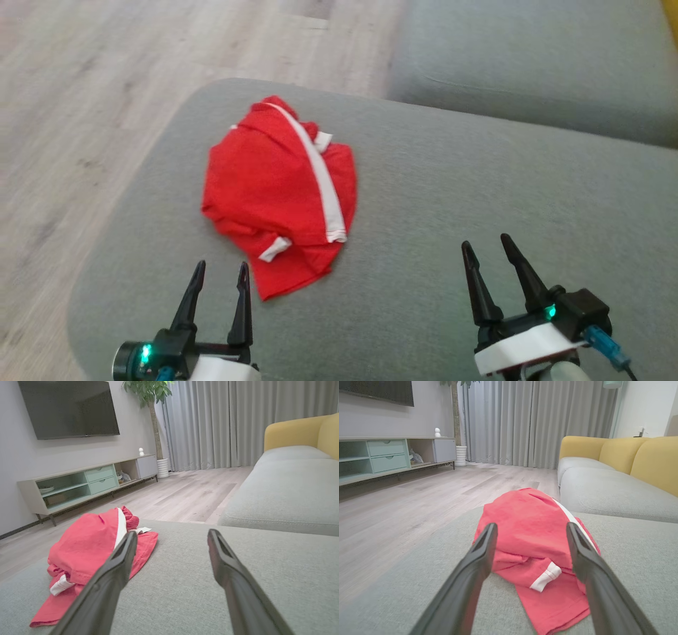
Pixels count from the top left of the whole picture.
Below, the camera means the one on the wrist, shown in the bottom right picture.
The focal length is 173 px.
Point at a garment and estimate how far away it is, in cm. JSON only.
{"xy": [531, 532], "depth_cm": 25.6}
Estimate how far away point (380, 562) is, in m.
0.78
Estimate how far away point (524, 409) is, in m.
3.30
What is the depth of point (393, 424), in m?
1.97
